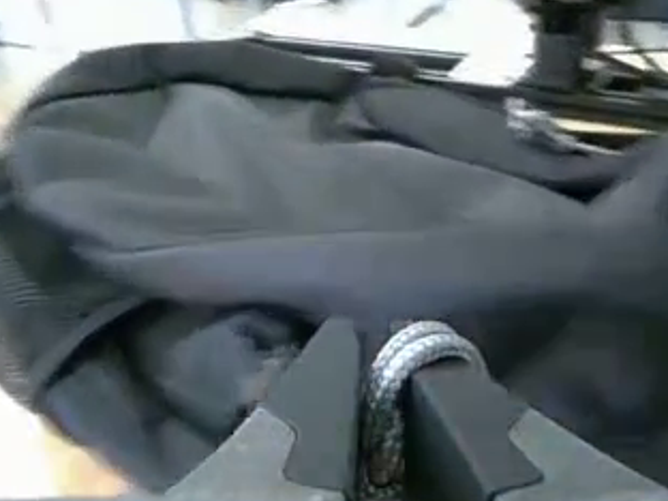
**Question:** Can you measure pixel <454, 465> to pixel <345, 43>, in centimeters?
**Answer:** 65.4 cm or so.

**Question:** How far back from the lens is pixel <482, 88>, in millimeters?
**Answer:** Pixel <482, 88> sits about 554 mm away.

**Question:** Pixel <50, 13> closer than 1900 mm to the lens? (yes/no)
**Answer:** no

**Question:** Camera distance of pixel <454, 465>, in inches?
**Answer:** Roughly 2.6 in from the viewpoint.

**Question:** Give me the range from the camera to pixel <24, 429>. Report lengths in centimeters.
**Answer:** 32.6 cm from the camera.

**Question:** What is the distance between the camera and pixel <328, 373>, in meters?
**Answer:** 0.084 m or so.

